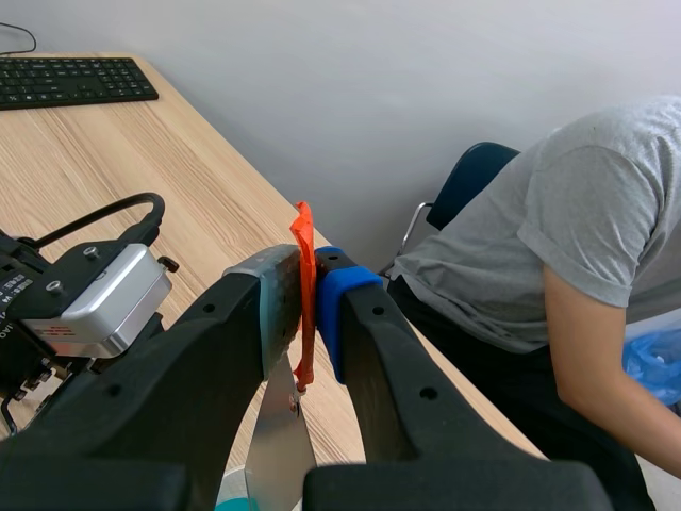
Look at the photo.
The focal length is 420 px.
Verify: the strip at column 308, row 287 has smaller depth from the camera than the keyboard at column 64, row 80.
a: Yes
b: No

a: Yes

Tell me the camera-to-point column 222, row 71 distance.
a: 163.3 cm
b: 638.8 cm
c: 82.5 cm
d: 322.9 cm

c: 82.5 cm

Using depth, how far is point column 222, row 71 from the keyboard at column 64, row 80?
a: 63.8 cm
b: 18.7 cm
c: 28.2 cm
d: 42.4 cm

c: 28.2 cm

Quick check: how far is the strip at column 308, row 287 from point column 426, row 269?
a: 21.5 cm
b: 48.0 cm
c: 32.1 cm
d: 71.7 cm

d: 71.7 cm

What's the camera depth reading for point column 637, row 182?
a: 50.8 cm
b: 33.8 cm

a: 50.8 cm

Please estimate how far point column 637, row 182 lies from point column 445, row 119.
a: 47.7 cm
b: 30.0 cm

a: 47.7 cm

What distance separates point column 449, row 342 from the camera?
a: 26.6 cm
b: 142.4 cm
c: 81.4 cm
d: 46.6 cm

c: 81.4 cm

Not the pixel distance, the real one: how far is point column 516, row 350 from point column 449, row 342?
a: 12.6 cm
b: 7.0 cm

a: 12.6 cm

